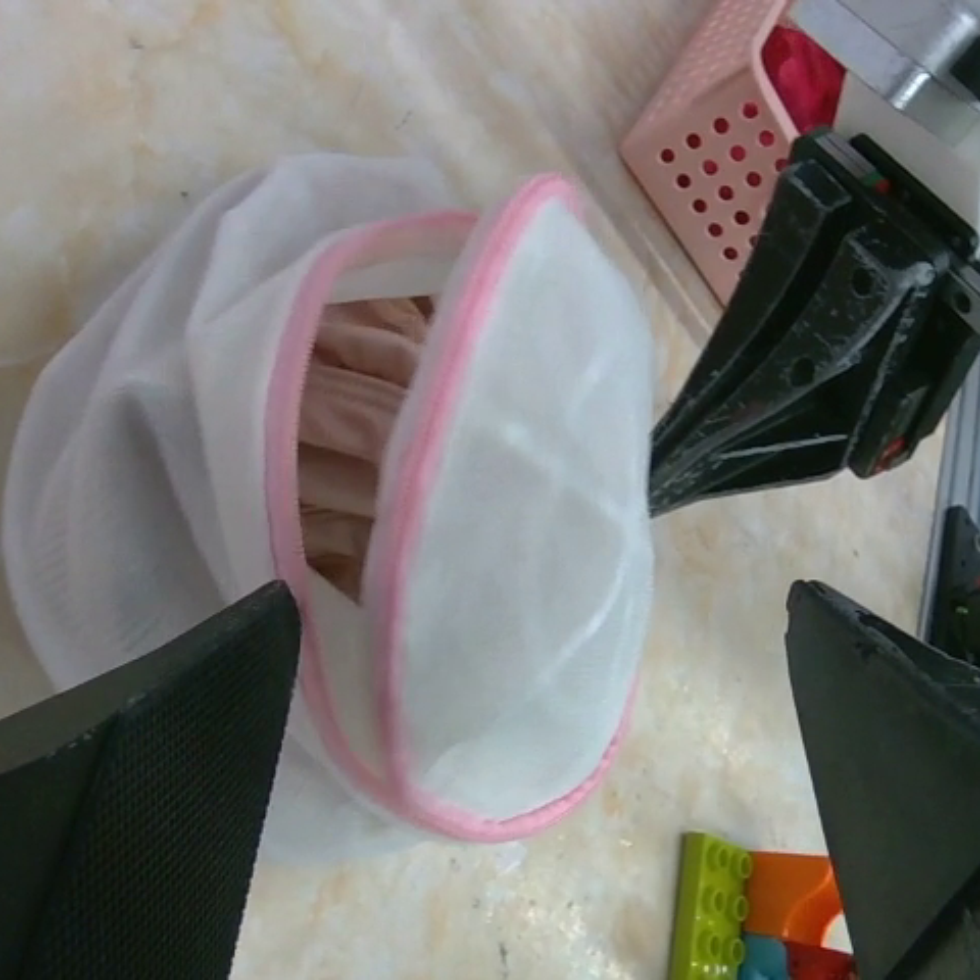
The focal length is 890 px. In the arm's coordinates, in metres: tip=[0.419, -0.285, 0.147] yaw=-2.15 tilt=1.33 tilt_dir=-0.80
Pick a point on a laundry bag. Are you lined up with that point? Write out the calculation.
Laundry bag: pixel (339, 409)
Where the gripper would land, going straight down: (480, 621)
Gap right in the image ~ -0.012 m
Gap up in the image ~ 0.054 m
Image right, in the arm's axes = (cos(yaw), sin(yaw)) = (cos(-2.15), sin(-2.15)) = (-0.547, -0.837)
Image up, in the arm's axes = (-sin(yaw), cos(yaw)) = (0.837, -0.547)
Move = gap right * image right + gap up * image up = -0.012 * (-0.547, -0.837) + 0.054 * (0.837, -0.547) = (0.052, -0.019) m
Target = tip + move = (0.419, -0.285) + (0.052, -0.019) = (0.471, -0.304) m
Length of the move = sqrt(0.052**2 + (-0.019)**2) = 0.055 m
Lined up (within 0.02 m)? 0.055 >= 0.02, so no
